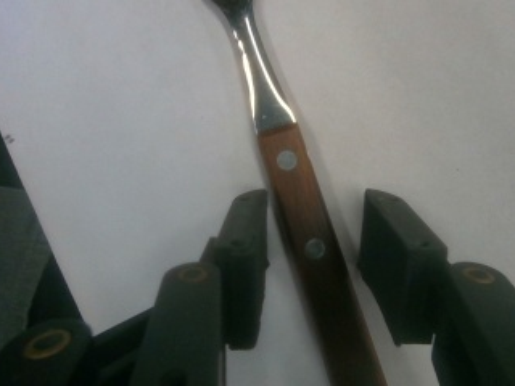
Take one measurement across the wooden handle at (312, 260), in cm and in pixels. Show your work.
Real size ~ 1.3 cm
Edges: (295, 267), (339, 252)
Size in the image = sqrt((339 - 295)**2 + (267 - 252)**2) = 46 px
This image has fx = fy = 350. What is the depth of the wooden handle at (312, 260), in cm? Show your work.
Distance = focal length * real size / size in the image = 350 * 1.3 / 46 = 9.9 cm
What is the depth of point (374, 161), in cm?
11.2
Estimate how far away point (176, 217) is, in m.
0.114
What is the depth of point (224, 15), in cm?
11.3
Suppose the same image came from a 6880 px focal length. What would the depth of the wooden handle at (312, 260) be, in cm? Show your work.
Distance = focal length * real size / size in the image = 6880 * 1.3 / 46 = 194.4 cm
